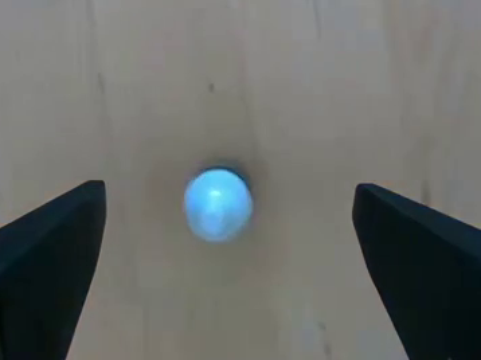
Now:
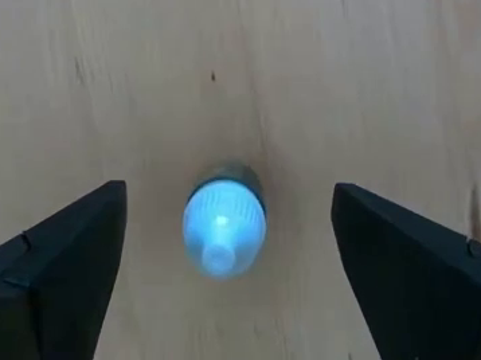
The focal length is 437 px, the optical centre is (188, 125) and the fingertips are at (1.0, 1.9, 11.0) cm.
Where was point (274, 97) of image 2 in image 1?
[262, 104]
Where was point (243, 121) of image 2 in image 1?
[236, 124]
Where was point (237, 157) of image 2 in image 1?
[229, 153]
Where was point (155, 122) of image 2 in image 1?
[160, 124]
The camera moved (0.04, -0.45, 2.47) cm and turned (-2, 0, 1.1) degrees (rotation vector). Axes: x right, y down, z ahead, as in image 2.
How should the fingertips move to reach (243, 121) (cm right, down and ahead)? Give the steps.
Match in image 1: (236, 124)
Lens distortion: small
Without the rotation = (236, 124) rotated by (2, 0, -1.1) degrees = (236, 108)
Disparity in y = 108 - 121 = -13 px
Pixels from centre = 108 - 125 = -17 px
Depth = (focal length * move down - pixels from centre * move ahead) / disparity = (437 * (-0.45) - (-17) * 2.47) / (-13) = (-196.65 - (-41.99)) / (-13) = -154.66 / (-13) = 11.9 cm
Right of the camera = (x - centre x) * depth / focal length = (243 - 188) * 11.9 / 437 = 1.5 cm
Down from the camera = (y - centre y) * depth / focal length = (121 - 125) * 11.9 / 437 = -0.1 cm
From the fingertips = (right, down, depth) - fingertips = (1.5, -0.1, 11.9) - (1.0, 1.9, 11.0) = (0.5, -2.0, 0.9) cm
Would the fingertips close on that exact spot? no
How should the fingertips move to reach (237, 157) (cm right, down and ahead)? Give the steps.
Match in image 1: (229, 153)
Lens distortion: small
Without the rotation = (229, 153) rotated by (2, 0, -1.1) degrees = (229, 137)
Disparity in y = 137 - 157 = -20 px
Pixels from centre = 137 - 125 = 12 px
Depth = (focal length * move down - pixels from centre * move ahead) / disparity = (437 * (-0.45) - 12 * 2.47) / (-20) = (-196.65 - 29.64) / (-20) = -226.29 / (-20) = 11.3 cm
Right of the camera = (x - centre x) * depth / focal length = (237 - 188) * 11.3 / 437 = 1.3 cm
Down from the camera = (y - centre y) * depth / focal length = (157 - 125) * 11.3 / 437 = 0.8 cm
From the fingertips = (right, down, depth) - fingertips = (1.3, 0.8, 11.3) - (1.0, 1.9, 11.0) = (0.3, -1.1, 0.3) cm
Would the fingertips close on that exact spot? maybe
